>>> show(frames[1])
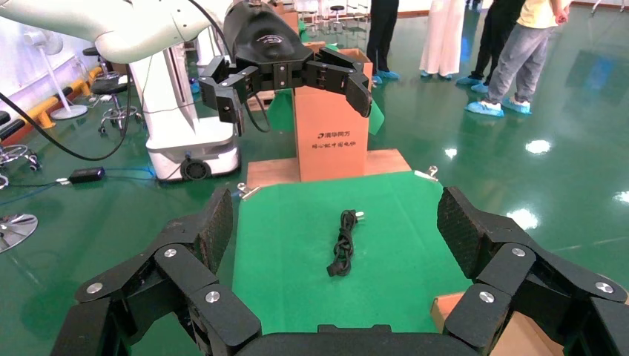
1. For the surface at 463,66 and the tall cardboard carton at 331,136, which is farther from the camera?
surface at 463,66
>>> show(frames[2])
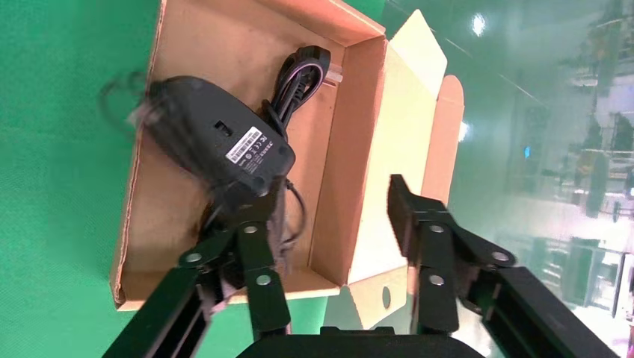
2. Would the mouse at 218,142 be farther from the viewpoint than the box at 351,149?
No
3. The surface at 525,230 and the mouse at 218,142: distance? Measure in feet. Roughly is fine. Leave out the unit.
2
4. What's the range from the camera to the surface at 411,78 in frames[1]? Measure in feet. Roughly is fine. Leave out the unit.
12
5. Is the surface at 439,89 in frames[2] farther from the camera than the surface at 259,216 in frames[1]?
No
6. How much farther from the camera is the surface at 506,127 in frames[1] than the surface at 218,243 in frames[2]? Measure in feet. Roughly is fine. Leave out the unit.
8
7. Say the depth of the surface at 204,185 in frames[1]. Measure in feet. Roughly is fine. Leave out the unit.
7
